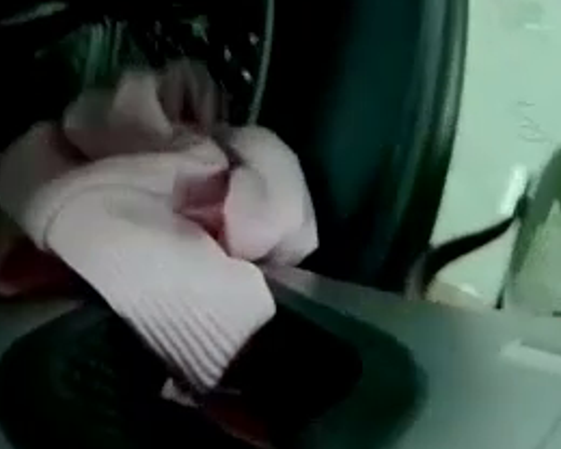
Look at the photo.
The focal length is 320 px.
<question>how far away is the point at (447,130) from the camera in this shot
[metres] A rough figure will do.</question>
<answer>0.20 m</answer>
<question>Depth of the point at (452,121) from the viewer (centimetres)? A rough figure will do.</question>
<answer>20 cm</answer>
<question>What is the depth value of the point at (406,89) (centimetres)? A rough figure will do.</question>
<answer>13 cm</answer>
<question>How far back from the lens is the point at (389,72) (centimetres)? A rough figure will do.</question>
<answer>14 cm</answer>
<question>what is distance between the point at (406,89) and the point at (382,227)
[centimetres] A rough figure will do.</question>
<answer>6 cm</answer>
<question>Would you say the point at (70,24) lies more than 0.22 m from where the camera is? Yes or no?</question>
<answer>yes</answer>
